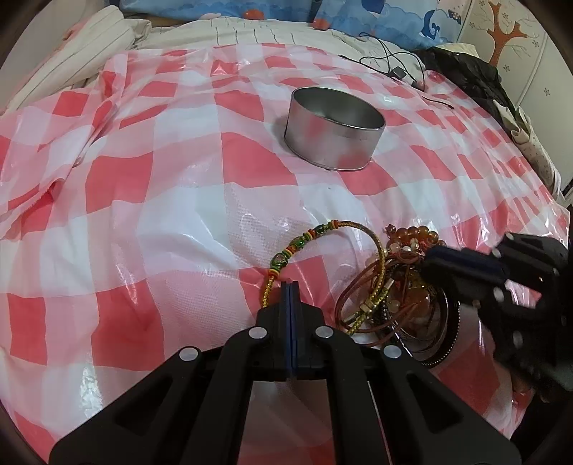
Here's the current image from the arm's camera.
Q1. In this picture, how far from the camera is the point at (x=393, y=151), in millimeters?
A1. 225

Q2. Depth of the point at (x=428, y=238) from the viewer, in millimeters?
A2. 157

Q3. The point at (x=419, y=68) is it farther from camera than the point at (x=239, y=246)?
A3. Yes.

